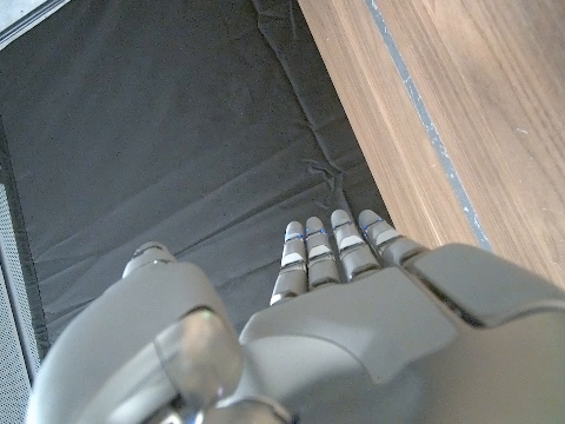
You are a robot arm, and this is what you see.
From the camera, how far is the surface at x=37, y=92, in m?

around 0.734 m

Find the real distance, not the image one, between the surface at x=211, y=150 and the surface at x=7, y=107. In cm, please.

around 61.9 cm

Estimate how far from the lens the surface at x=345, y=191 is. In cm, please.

around 56.1 cm

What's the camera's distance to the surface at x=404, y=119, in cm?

around 35.0 cm

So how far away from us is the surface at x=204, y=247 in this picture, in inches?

around 23.3 in

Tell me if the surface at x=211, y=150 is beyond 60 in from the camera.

no

